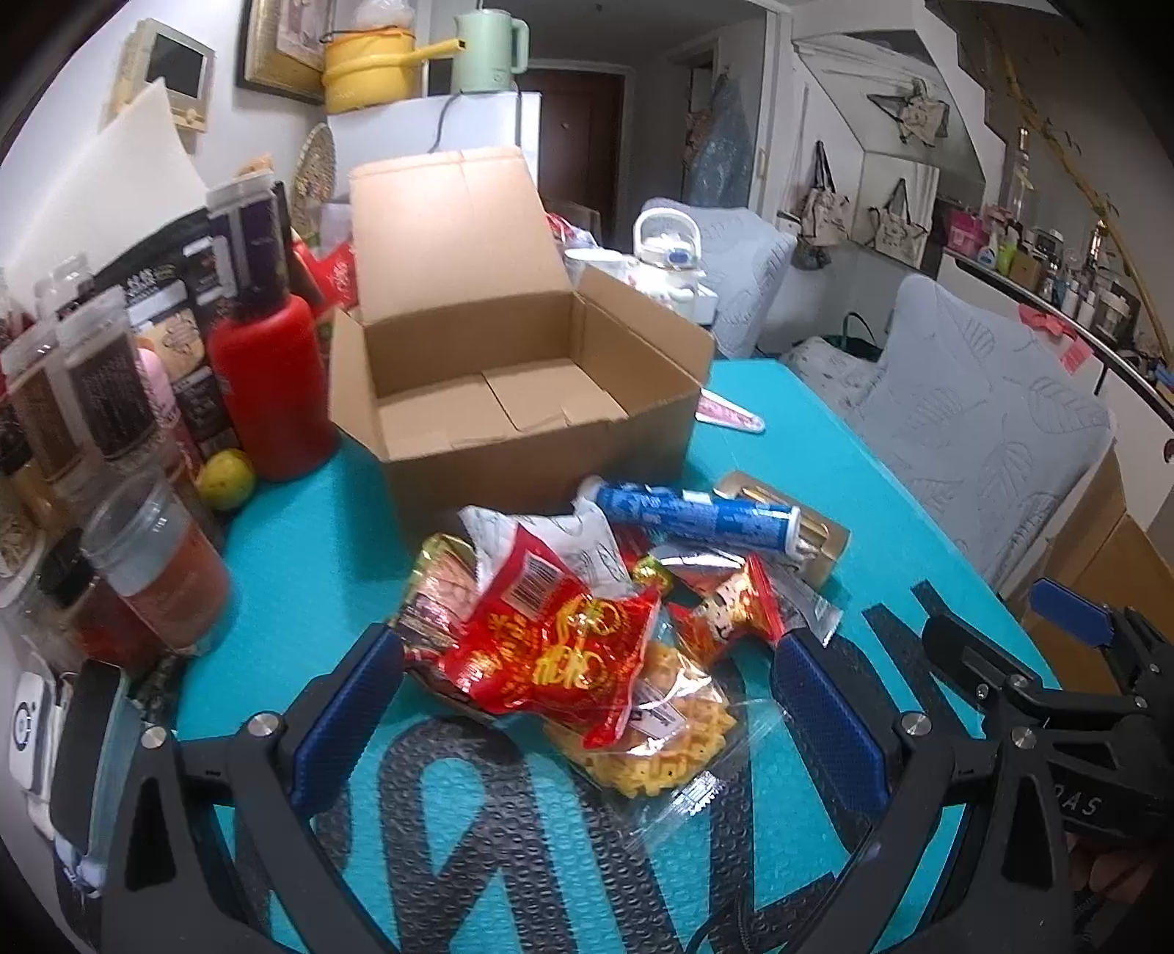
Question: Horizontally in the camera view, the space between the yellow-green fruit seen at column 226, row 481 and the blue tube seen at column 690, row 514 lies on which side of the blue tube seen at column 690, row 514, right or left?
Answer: Left

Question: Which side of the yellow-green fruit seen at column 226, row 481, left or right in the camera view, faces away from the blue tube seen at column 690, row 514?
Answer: Left

